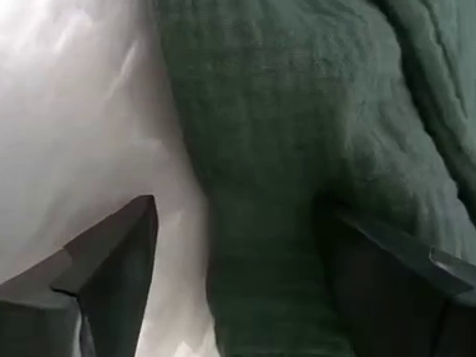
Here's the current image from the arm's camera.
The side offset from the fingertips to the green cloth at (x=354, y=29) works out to 3.2 centimeters right.
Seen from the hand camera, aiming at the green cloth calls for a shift up.
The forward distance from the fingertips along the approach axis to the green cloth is 1.3 centimeters.
